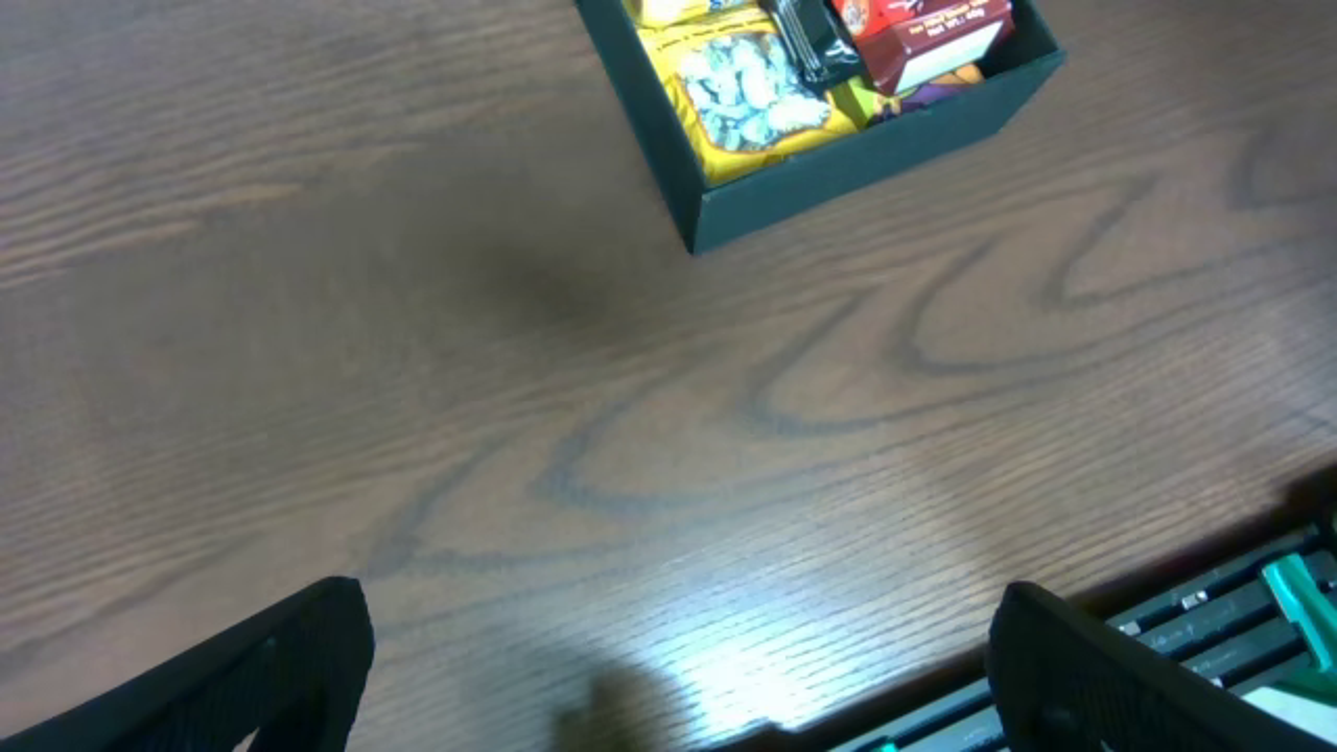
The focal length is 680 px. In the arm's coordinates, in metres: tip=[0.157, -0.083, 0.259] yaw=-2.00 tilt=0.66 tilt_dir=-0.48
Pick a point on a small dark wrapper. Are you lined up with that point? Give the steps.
Small dark wrapper: at (819, 49)
Going straight down, the gripper lands at: (652, 542)
Offset right in the picture ≈ 0.084 m
Offset up in the picture ≈ 0.258 m
Picture right, in the arm's axes = (cos(yaw), sin(yaw)) = (cos(-2.00), sin(-2.00)) = (-0.416, -0.909)
Picture up, in the arm's axes = (-sin(yaw), cos(yaw)) = (0.909, -0.416)
Move = offset right * picture right + offset up * picture up = 0.084 * (-0.416, -0.909) + 0.258 * (0.909, -0.416) = (0.200, -0.184) m
Target = tip + move = (0.157, -0.083) + (0.200, -0.184) = (0.357, -0.267) m
Length of the move = sqrt(0.200^2 + (-0.184)^2) = 0.272 m
Lined up (within 0.02 m)? 0.272 >= 0.02, so no
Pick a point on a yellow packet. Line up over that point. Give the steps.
Yellow packet: at (755, 118)
Going straight down, the gripper lands at: (652, 542)
Offset right in the picture ≈ 0.051 m
Offset up in the picture ≈ 0.225 m
Picture right, in the arm's axes = (cos(yaw), sin(yaw)) = (cos(-2.00), sin(-2.00)) = (-0.416, -0.909)
Picture up, in the arm's axes = (-sin(yaw), cos(yaw)) = (0.909, -0.416)
Move = offset right * picture right + offset up * picture up = 0.051 * (-0.416, -0.909) + 0.225 * (0.909, -0.416) = (0.183, -0.140) m
Target = tip + move = (0.157, -0.083) + (0.183, -0.140) = (0.340, -0.223) m
Length of the move = sqrt(0.183^2 + (-0.140)^2) = 0.230 m
Lined up to begin with (within 0.02 m)? 0.230 >= 0.02, so no
